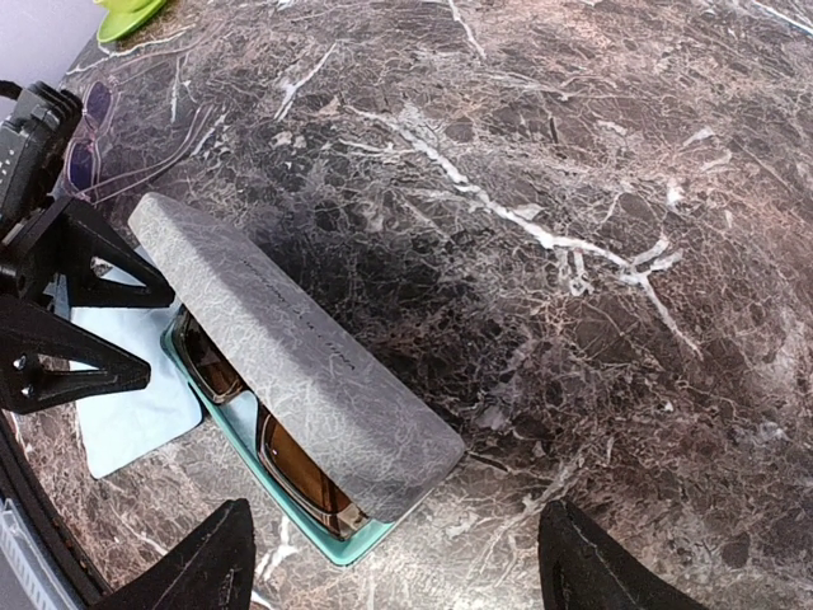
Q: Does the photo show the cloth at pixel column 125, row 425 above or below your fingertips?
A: above
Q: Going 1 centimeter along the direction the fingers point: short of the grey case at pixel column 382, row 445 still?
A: yes
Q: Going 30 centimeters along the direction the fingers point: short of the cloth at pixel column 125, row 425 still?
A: no
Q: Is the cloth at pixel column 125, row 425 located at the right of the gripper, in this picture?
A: no
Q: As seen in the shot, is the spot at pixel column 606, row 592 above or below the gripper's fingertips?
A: below
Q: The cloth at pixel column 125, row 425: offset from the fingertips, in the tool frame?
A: left by 17.6 centimeters, then down by 8.5 centimeters, then forward by 12.0 centimeters
